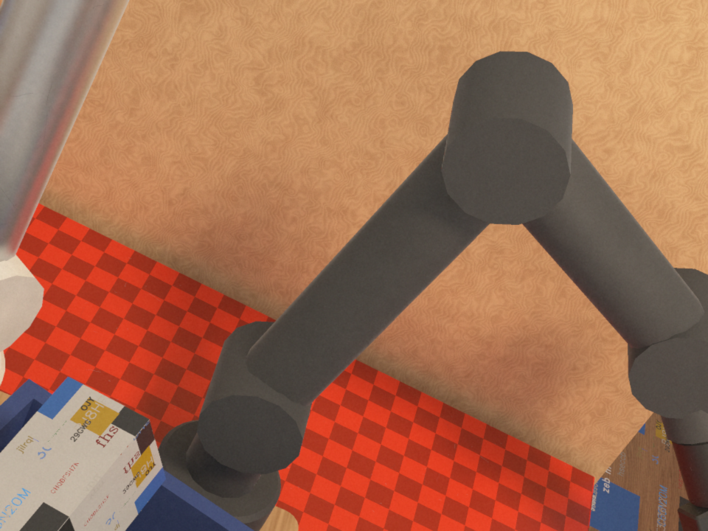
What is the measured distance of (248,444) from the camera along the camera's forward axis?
1035mm

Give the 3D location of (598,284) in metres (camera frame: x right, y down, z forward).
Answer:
(0.167, 0.013, 0.966)

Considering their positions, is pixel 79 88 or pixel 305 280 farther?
pixel 305 280

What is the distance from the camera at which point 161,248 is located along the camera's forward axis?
52.28 inches

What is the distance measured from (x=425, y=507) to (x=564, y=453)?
0.649 ft

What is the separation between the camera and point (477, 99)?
0.873 meters

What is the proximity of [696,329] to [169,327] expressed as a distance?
47.8 cm

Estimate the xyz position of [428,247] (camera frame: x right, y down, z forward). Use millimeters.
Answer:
(49, -12, 923)

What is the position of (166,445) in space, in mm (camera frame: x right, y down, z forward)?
(-147, 141, 1107)

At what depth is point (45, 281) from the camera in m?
1.238

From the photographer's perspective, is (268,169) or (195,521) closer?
(195,521)

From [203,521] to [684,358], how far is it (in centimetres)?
36.7

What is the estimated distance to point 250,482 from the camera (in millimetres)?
1092

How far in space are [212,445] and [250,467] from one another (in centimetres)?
3.4

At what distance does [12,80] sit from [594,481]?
711 millimetres

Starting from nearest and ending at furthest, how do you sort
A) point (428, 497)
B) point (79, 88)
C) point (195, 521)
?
point (79, 88)
point (195, 521)
point (428, 497)

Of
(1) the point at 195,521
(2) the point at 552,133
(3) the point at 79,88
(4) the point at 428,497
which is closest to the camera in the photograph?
(2) the point at 552,133

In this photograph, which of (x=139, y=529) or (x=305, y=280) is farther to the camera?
(x=305, y=280)

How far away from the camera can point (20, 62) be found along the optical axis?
890 mm

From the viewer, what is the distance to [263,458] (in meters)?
1.042

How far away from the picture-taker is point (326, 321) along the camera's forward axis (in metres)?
0.976

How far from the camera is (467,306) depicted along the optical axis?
1290 millimetres

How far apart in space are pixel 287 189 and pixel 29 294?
309 millimetres
